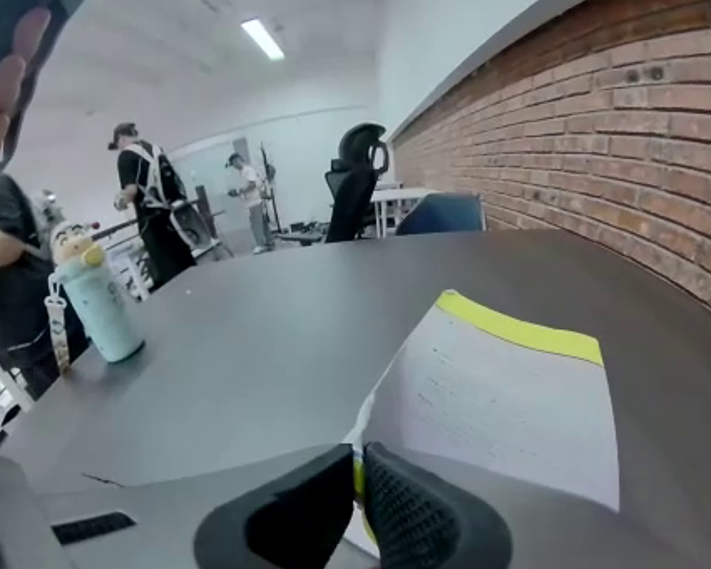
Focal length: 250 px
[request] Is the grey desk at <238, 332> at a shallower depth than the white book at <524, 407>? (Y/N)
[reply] N.
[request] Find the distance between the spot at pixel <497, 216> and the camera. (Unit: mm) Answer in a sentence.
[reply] Along the camera's viewing axis, the spot at pixel <497, 216> is 1147 mm out.
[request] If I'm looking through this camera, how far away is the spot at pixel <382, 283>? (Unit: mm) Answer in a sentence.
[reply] The range from the camera to the spot at pixel <382, 283> is 431 mm.
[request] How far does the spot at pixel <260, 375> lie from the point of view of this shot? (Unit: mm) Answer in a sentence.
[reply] The spot at pixel <260, 375> lies at roughly 251 mm from the camera.
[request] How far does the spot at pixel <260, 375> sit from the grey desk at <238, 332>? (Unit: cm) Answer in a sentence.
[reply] The 3D distance between the grey desk at <238, 332> and the spot at pixel <260, 375> comes to 12 cm.
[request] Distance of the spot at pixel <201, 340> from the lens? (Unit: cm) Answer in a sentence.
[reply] In this image, the depth of the spot at pixel <201, 340> is roughly 33 cm.
